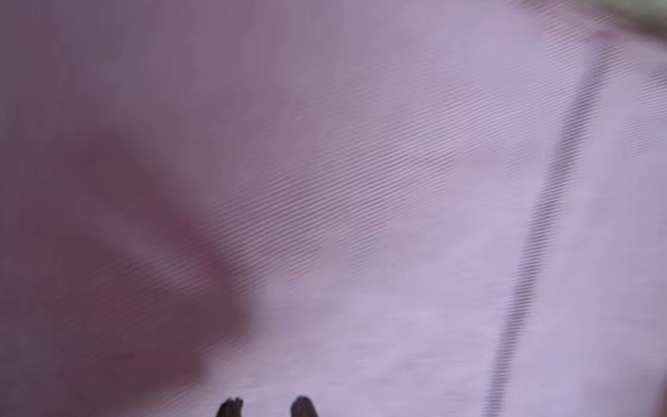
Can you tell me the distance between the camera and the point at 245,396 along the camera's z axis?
0.133m

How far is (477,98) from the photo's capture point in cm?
13.8

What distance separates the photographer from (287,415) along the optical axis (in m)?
0.139

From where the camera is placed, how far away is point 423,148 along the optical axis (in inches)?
4.92

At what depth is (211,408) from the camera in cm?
13.0
